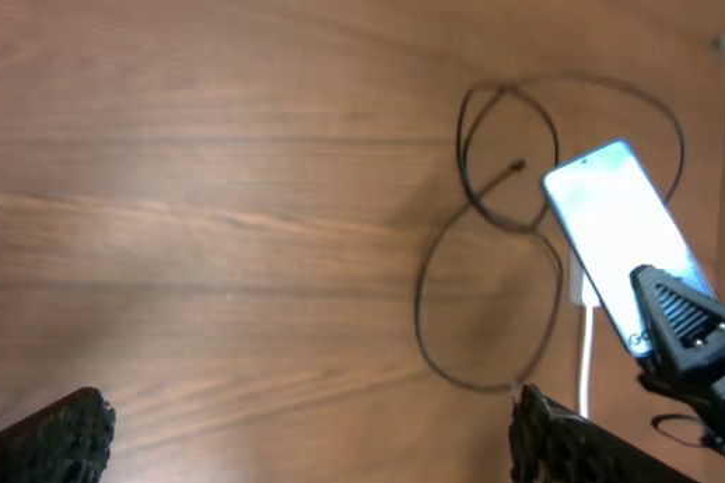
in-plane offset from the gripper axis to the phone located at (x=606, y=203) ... 9 inches to the right, then 2 inches down
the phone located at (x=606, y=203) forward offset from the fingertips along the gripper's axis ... 11 inches
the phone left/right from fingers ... 9 inches to the right
